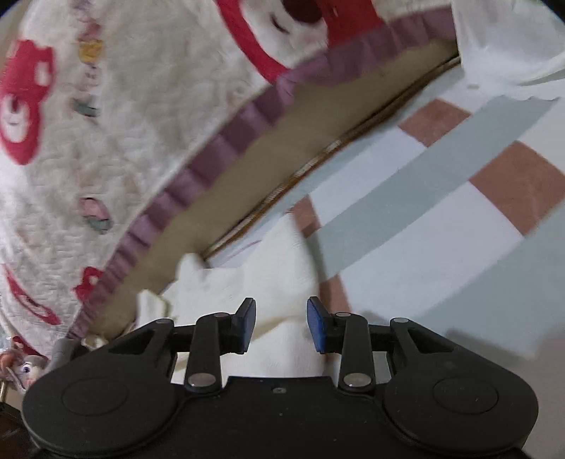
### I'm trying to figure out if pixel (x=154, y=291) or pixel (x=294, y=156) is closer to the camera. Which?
Pixel (x=294, y=156).

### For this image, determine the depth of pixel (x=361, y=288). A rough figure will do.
19 cm.

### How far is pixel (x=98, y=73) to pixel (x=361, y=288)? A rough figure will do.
39 cm.

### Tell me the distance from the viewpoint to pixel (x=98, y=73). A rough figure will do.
22 cm.

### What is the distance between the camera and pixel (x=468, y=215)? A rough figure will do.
15 cm.

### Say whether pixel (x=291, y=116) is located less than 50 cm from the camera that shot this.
Yes.

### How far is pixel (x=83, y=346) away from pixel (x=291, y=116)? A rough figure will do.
77 cm.

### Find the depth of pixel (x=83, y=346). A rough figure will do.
56 cm.

